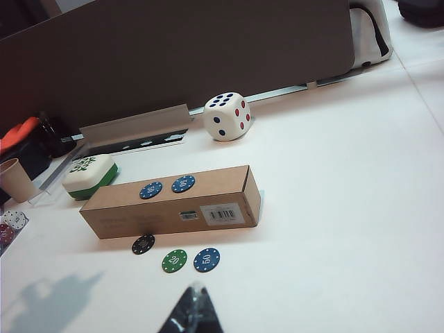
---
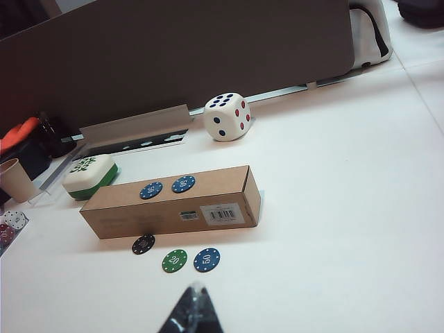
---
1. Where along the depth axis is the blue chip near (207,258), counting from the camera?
44.0 centimeters
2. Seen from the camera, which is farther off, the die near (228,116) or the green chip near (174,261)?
the die
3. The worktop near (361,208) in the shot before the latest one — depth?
42.6 centimeters
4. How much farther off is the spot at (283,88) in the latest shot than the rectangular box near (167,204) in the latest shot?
31.7 centimeters
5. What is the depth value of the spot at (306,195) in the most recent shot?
48.4 centimeters
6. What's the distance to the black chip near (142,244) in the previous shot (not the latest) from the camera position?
51.1 centimeters
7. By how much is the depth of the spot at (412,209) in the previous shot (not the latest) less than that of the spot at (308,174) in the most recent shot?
12.3 centimeters
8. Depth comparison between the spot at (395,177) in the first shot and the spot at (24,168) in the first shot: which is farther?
the spot at (24,168) in the first shot
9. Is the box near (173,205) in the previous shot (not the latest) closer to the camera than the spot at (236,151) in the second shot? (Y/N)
Y
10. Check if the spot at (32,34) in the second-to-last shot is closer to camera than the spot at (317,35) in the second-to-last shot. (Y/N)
N
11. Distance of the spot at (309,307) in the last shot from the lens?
34.0 centimeters
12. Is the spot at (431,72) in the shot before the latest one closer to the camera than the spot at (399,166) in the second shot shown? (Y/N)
N
